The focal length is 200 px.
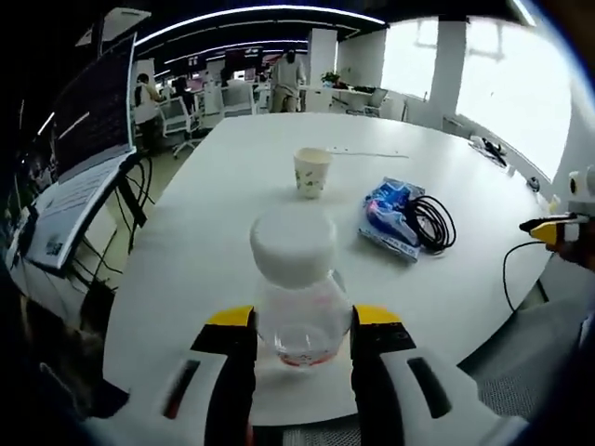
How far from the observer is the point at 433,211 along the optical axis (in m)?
0.325

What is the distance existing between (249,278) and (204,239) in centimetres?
11.3

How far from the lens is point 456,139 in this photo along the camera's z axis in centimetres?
99.3

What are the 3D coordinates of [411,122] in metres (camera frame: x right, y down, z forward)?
(0.968, -0.887, 1.403)

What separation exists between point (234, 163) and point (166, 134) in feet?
8.389

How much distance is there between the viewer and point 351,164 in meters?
0.498

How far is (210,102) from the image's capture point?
3.304m

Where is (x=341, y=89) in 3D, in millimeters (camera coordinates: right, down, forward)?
(655, -2252, 2772)

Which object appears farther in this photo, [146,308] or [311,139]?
[311,139]

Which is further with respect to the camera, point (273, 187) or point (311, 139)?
point (311, 139)

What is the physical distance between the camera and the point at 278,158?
516 mm

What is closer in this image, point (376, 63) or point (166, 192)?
point (166, 192)

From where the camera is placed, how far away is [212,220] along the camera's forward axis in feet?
1.081

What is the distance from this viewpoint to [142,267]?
0.244 metres

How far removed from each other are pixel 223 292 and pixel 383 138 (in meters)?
0.768

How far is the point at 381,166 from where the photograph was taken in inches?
19.80

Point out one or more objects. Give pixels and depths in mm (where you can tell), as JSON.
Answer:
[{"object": "near-empty bottle", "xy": [297, 297]}, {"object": "tabletop", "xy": [232, 177], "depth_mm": 442}]

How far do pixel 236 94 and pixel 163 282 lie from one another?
2.622 meters
